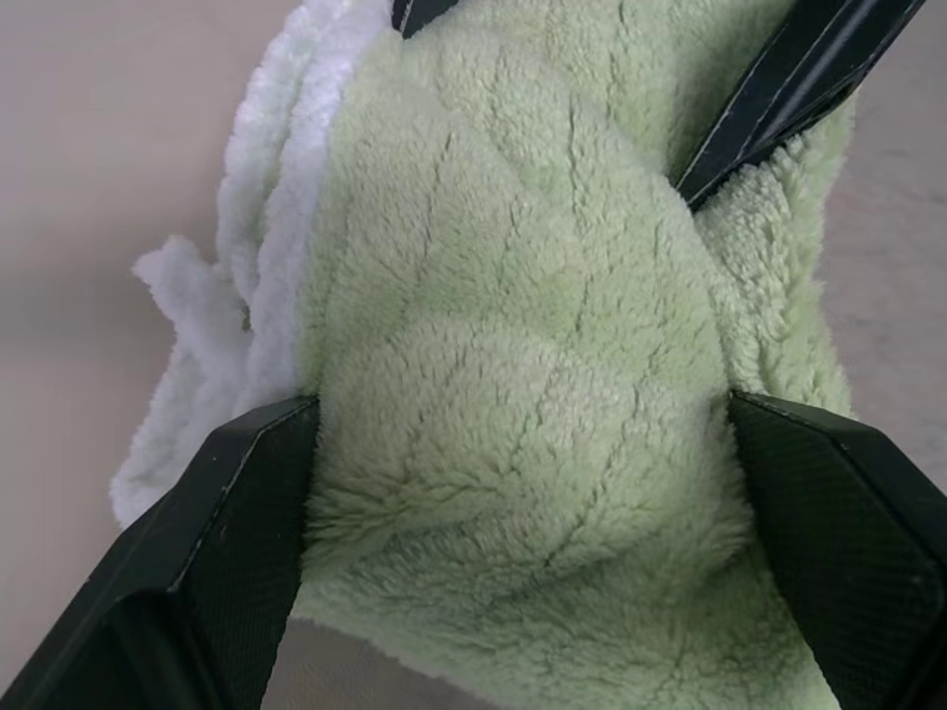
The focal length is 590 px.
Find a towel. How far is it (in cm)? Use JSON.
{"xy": [465, 255], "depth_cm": 8.8}
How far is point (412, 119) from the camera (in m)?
0.099
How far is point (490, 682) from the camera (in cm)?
7.8
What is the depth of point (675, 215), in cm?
9.8
